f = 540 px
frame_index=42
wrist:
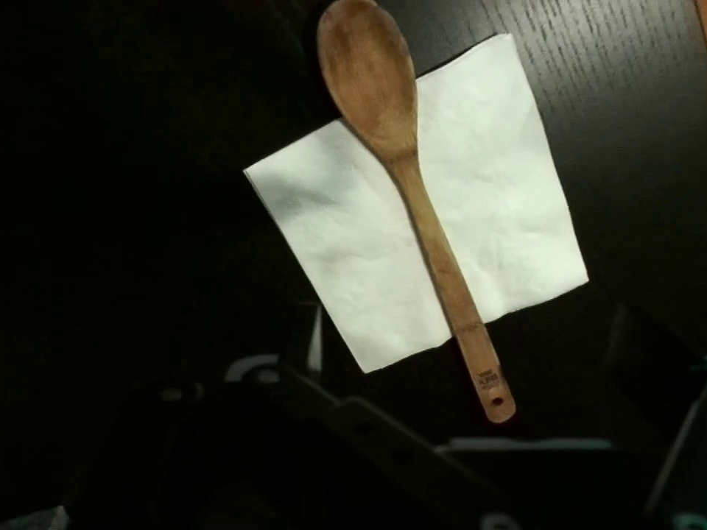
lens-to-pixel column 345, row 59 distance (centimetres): 29.4
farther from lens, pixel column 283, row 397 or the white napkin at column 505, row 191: white napkin at column 505, row 191
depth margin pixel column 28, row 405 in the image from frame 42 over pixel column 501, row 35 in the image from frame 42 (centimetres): 6.3
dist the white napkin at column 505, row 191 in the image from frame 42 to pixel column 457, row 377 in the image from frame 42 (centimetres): 13.8
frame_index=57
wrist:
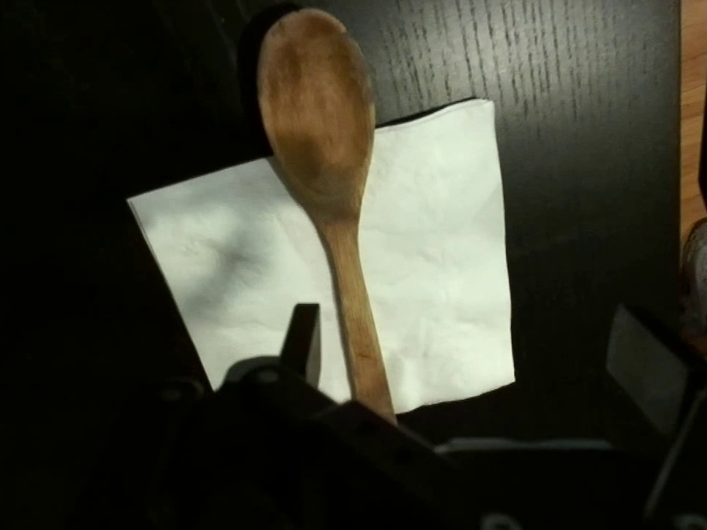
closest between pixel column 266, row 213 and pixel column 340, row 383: pixel column 266, row 213
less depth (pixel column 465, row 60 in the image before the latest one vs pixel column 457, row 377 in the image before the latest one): pixel column 465, row 60 in the image before the latest one
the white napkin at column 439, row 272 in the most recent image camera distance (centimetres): 28.5
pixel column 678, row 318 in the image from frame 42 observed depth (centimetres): 38.4
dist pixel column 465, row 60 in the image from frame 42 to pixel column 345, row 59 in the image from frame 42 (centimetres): 6.7
